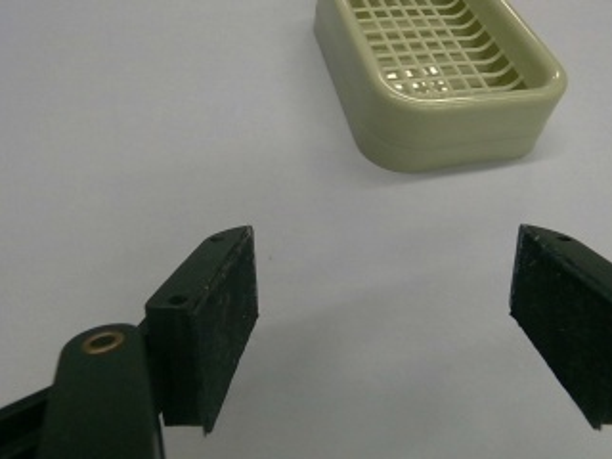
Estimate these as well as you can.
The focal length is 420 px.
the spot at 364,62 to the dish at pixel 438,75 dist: 0.044 meters
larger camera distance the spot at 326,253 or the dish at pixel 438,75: the dish at pixel 438,75
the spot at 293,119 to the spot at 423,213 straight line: 0.070 meters
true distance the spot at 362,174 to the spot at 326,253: 0.040 meters
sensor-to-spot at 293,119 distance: 0.182 meters
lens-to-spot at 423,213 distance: 0.156 meters
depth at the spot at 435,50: 0.189 meters
